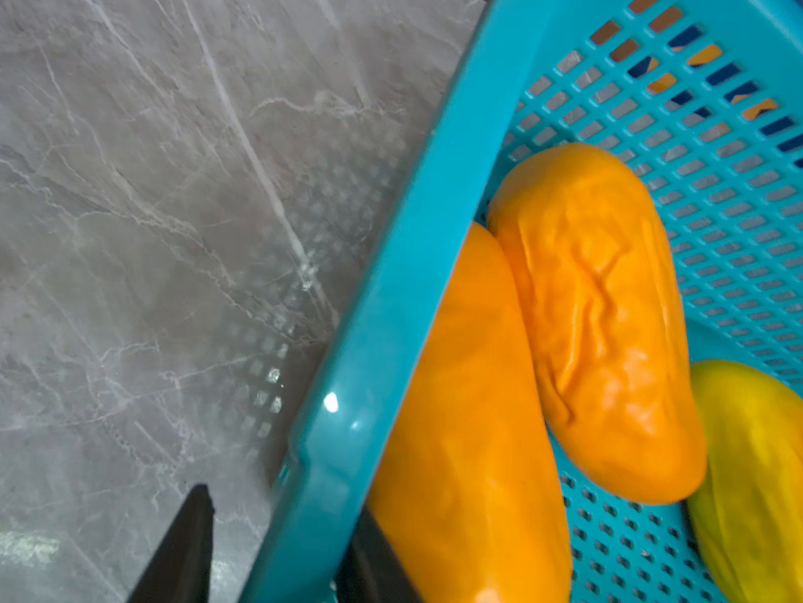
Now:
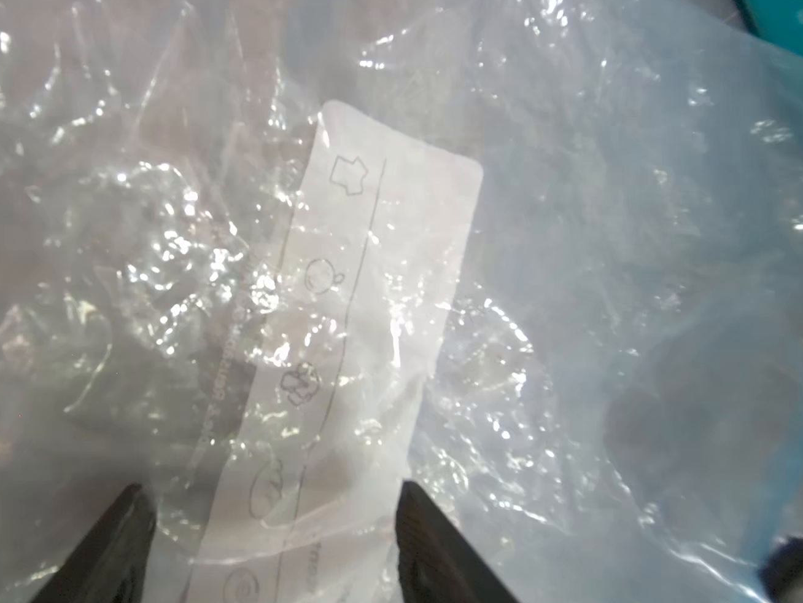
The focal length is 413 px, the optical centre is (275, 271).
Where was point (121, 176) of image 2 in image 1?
out of view
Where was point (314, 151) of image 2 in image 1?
out of view
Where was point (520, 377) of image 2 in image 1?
out of view
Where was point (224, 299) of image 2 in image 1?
out of view
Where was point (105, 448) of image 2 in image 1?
out of view
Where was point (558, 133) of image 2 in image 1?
out of view
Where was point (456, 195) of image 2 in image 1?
out of view
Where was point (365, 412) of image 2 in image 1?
out of view
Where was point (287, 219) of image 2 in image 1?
out of view
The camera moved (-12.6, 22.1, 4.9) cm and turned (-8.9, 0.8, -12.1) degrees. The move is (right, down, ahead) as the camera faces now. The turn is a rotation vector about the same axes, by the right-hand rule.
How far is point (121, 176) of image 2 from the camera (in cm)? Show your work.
Same point in image 1: out of view, so can't triangulate
Depth by eye: about 9.2 cm
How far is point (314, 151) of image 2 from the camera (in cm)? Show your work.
Same point in image 1: out of view, so can't triangulate
Depth by eye: about 10.6 cm
